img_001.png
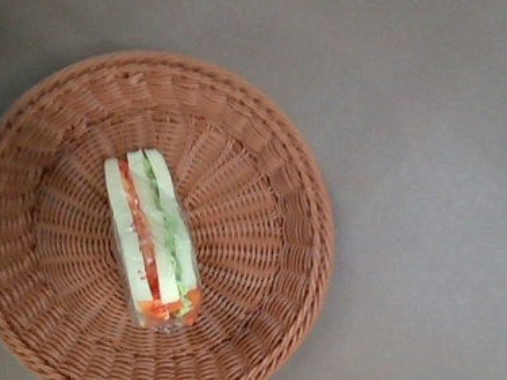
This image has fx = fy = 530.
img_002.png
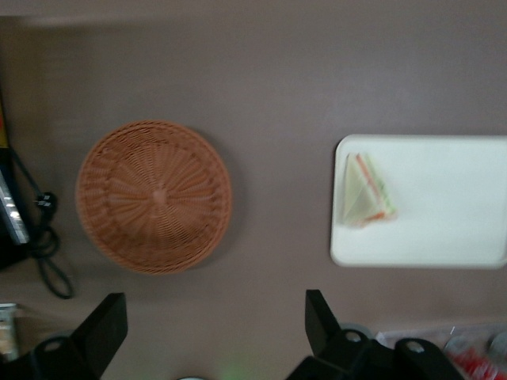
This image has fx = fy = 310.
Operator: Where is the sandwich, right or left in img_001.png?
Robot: left
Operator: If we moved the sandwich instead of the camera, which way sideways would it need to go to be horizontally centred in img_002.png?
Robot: left
